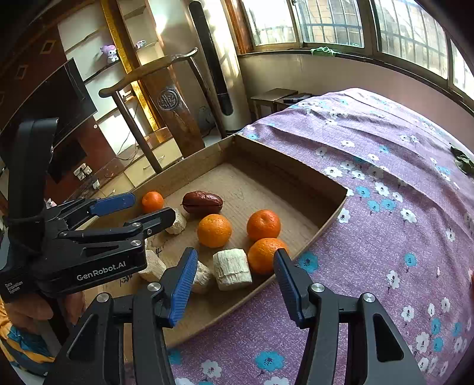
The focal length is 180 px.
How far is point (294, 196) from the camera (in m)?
0.217
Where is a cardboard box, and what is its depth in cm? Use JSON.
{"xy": [296, 161], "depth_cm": 20.6}
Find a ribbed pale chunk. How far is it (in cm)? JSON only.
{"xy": [233, 268], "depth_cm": 13.8}
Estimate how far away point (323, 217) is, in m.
0.189
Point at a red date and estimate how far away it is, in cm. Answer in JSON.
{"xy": [202, 202], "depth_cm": 20.7}
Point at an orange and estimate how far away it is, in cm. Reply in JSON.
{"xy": [152, 201], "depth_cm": 23.2}
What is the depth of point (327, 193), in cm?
18.5
